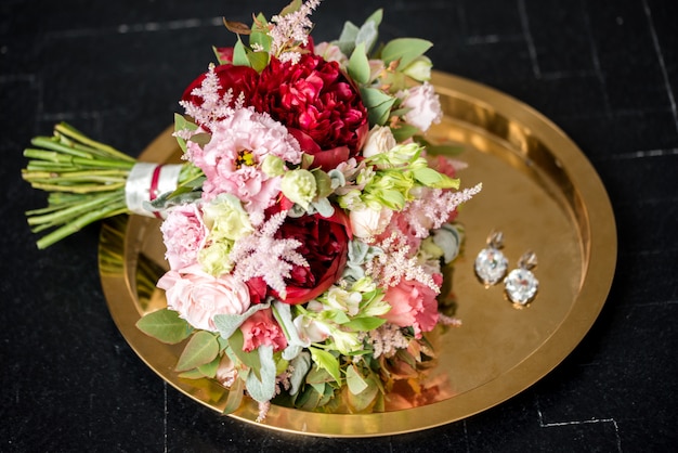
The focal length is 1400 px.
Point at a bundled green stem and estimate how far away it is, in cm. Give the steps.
Pixel: (75, 182)
Edge pixels: (41, 248), (94, 141)
Span in the image = sqrt((94 - 41)^2 + (248 - 141)^2) = 119 px
True span ≈ 8.7 cm
Depth = focal length * true span / span in the image = 1400 * 8.7 / 119 = 102.4 cm
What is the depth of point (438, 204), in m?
0.895
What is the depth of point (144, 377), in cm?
96.5
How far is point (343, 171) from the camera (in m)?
0.860
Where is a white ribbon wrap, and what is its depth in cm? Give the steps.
Pixel: (148, 185)
Edge pixels: (127, 205), (181, 165)
Span in the image = sqrt((181 - 127)^2 + (205 - 165)^2) = 67 px
True span ≈ 4.7 cm
Depth = focal length * true span / span in the image = 1400 * 4.7 / 67 = 98.2 cm
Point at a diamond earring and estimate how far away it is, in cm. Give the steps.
Pixel: (491, 260)
Edge pixels: (486, 287), (497, 231)
Span in the image = sqrt((497 - 486)^2 + (287 - 231)^2) = 57 px
True span ≈ 4.0 cm
Depth = focal length * true span / span in the image = 1400 * 4.0 / 57 = 98.2 cm
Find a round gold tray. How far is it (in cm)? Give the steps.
Pixel: (490, 328)
Edge pixels: (130, 341), (615, 229)
Span in the image = sqrt((615 - 130)^2 + (341 - 229)^2) = 498 px
True span ≈ 35.0 cm
Depth = focal length * true span / span in the image = 1400 * 35.0 / 498 = 98.4 cm
